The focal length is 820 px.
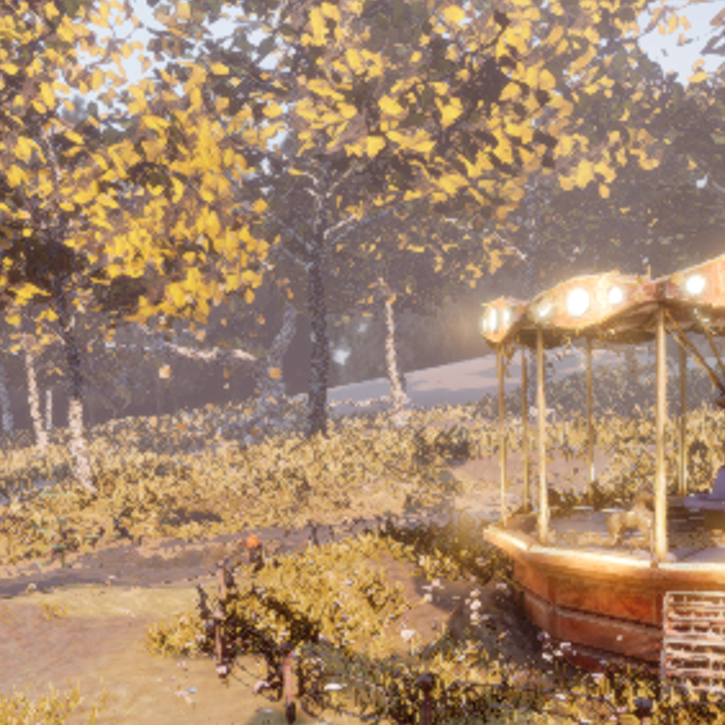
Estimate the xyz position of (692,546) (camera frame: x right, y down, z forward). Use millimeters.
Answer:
(4883, 2840, 12616)

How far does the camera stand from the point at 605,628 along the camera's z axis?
38.6 feet

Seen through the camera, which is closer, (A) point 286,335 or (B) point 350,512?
(B) point 350,512

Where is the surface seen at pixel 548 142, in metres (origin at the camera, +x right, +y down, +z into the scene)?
(7.78, -9.00, 39.40)

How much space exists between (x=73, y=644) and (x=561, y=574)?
7.87m

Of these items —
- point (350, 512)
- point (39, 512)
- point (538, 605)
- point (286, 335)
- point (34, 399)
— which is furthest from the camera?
point (286, 335)

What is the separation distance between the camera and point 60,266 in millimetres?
24254

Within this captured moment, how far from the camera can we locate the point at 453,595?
14.6 meters

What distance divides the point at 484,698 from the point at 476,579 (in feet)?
18.8

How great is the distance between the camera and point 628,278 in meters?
11.3

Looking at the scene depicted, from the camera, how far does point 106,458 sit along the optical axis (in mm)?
54904

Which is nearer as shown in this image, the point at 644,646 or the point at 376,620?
the point at 644,646

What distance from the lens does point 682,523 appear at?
14.8m

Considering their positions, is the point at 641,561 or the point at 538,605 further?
the point at 538,605

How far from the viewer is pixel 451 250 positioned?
63.0 m

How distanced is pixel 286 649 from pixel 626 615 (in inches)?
203

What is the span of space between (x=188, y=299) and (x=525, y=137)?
18683mm

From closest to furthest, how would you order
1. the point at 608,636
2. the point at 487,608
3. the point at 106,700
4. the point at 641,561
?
the point at 106,700 → the point at 641,561 → the point at 608,636 → the point at 487,608

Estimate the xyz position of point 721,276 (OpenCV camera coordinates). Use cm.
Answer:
(418, -88, 1069)

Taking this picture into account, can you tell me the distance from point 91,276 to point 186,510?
864 cm

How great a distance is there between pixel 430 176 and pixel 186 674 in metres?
34.9

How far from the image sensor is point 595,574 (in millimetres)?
11620

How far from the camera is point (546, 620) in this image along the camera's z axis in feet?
41.8
